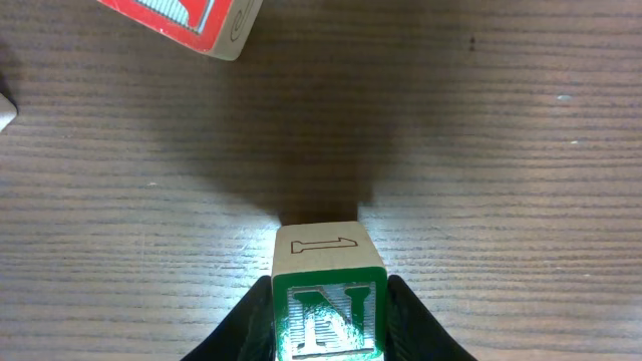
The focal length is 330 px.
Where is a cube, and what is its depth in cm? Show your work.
Location: (328, 270)
Edges: (273, 291), (385, 291)
Size in the image = 385 - 273 = 112 px
Actual size ≈ 2.9 cm
Depth = focal length · actual size / size in the image = 330 · 2.9 / 112 = 8.5 cm
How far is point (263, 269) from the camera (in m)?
0.12
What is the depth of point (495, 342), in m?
0.14
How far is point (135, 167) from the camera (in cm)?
11.1
